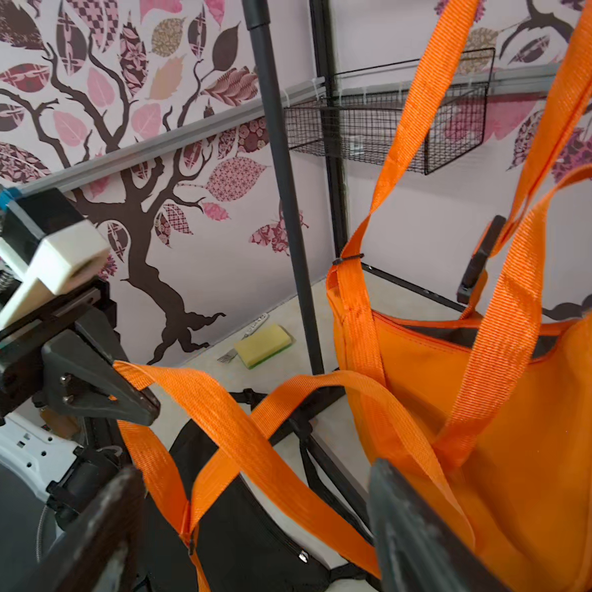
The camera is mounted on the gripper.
### Which way to the orange strap at (514,325) from the tool tip, left or right?
Right

### how far forward along the gripper's pointing direction is the orange strap at (514,325) relative to the finger tips
About 10 cm

